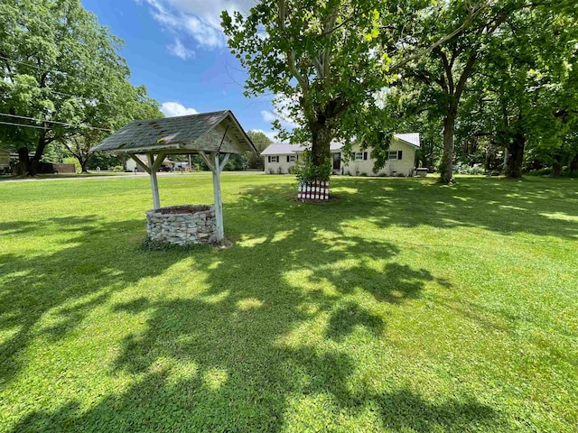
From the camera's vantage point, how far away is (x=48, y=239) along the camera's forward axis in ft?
21.2

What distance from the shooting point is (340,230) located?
744cm

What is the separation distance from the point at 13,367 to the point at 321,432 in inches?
125

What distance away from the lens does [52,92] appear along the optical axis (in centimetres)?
2283

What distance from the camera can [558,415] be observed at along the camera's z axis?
2.10m

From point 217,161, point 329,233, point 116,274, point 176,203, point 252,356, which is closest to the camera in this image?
point 252,356

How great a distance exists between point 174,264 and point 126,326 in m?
1.94

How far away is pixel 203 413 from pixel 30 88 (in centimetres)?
2984

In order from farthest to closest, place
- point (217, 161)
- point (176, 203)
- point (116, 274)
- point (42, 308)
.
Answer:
point (176, 203)
point (217, 161)
point (116, 274)
point (42, 308)

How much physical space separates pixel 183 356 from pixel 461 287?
426 centimetres

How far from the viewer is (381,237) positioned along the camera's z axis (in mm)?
6758

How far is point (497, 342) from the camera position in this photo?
2.93m

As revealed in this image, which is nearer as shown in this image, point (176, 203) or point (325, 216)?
point (325, 216)

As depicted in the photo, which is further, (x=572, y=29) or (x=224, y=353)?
(x=572, y=29)

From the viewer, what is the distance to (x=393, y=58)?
12758mm

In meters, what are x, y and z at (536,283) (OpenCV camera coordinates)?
(4.15, 1.13, 4.21)

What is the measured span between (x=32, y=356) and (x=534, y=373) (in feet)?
17.1

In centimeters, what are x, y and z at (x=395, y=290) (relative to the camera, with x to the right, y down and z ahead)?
(174, 121, 412)

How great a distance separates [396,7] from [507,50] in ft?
18.4

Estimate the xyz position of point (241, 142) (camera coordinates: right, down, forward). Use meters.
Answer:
(-1.29, -2.03, 6.83)

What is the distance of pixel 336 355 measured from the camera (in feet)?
9.02

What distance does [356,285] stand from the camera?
14.0 feet
